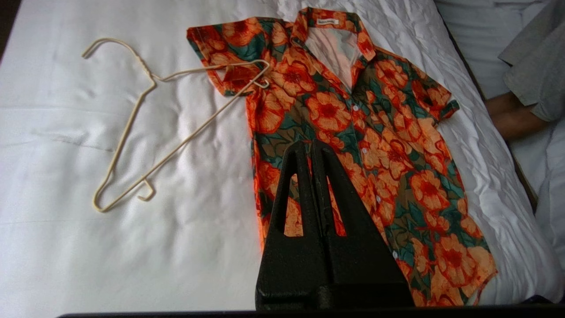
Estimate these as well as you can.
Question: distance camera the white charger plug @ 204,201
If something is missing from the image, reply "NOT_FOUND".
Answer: NOT_FOUND

Question: Guess how far the shirt @ 375,132 is from the lens. If something is missing from the image, reply "NOT_FOUND".
Answer: 62.0cm

